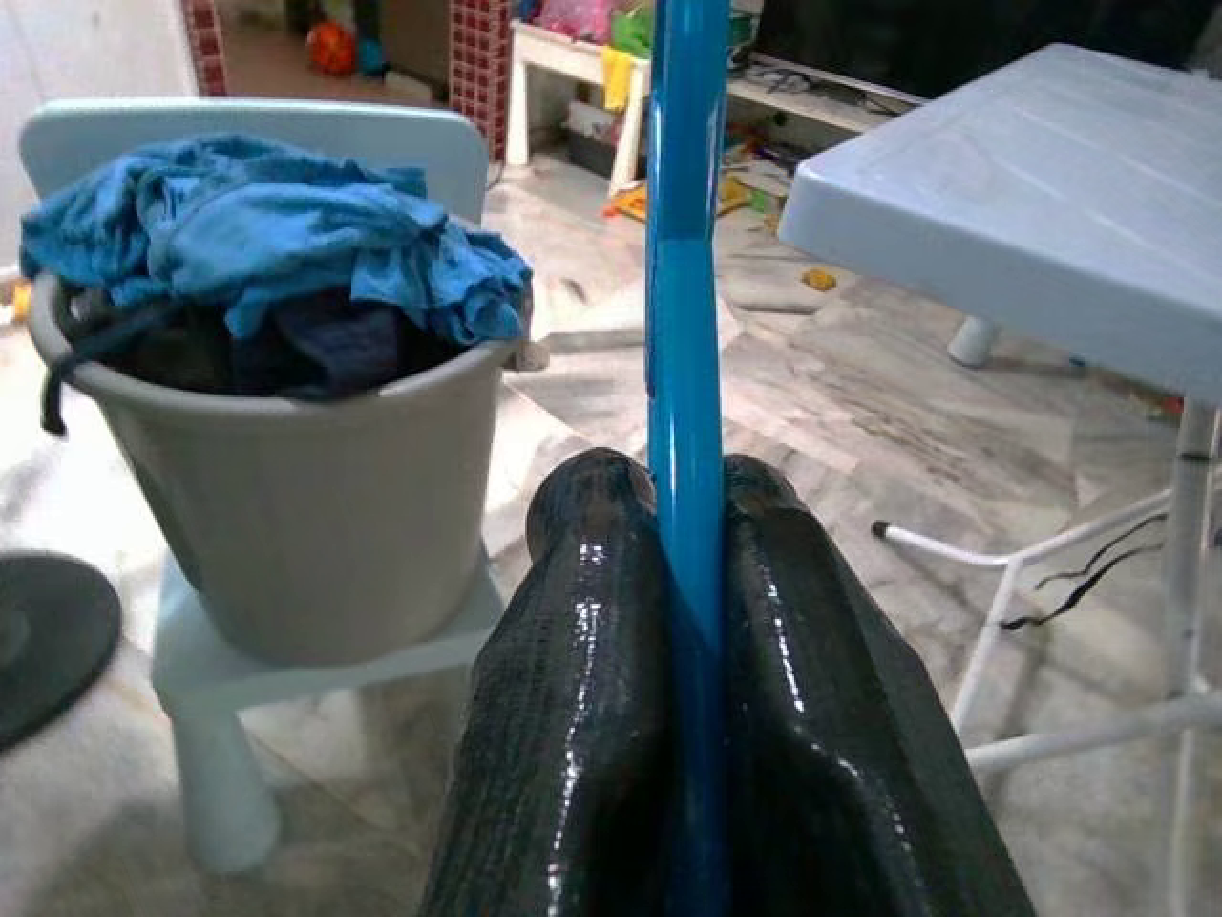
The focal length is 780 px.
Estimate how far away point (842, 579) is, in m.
0.071
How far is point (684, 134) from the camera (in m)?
0.088
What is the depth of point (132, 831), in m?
0.797
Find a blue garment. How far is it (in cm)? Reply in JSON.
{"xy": [239, 224], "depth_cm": 44.8}
